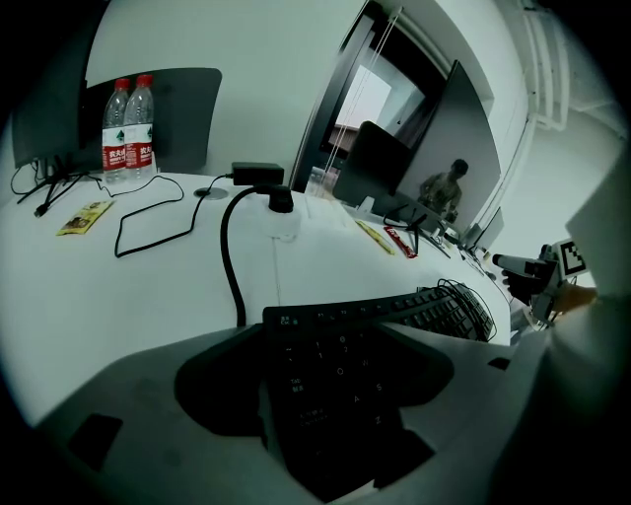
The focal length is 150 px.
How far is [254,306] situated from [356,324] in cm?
8.8

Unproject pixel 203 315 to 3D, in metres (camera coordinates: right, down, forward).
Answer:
(-0.087, 0.048, 0.092)

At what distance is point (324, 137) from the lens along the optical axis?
570mm

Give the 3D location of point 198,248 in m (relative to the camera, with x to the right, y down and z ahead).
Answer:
(-0.130, -0.004, 0.136)

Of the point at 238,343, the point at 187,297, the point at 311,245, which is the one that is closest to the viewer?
the point at 238,343

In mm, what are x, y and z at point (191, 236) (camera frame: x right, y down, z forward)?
(-149, -19, 144)

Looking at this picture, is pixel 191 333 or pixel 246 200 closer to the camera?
pixel 191 333

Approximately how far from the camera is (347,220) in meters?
0.353

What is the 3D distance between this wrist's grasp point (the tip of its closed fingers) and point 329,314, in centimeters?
0.6

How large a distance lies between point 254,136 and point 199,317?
56.3cm

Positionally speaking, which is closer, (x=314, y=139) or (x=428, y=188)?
(x=428, y=188)

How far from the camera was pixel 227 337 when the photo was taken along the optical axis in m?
0.071

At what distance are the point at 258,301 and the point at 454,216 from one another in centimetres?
64.4

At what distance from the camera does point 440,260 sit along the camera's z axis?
414 mm

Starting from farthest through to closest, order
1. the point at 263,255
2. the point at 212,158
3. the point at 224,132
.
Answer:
1. the point at 212,158
2. the point at 224,132
3. the point at 263,255

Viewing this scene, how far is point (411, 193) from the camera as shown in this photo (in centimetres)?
30.3

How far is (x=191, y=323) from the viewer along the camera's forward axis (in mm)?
83

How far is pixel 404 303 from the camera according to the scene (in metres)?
0.144

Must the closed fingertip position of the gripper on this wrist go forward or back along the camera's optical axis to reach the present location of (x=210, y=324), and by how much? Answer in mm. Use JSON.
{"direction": "back", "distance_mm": 20}

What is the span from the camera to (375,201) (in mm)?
466

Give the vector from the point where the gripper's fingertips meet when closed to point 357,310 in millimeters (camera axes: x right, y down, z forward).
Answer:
(26, -2, 14)

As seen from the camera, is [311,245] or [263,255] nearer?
[263,255]

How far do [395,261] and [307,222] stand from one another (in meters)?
0.188

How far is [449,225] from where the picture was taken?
450 mm

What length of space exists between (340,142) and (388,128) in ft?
1.168

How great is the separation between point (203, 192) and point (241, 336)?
0.275 metres

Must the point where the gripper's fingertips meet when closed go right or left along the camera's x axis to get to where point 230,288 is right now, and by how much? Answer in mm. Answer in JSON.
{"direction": "left", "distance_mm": 86}
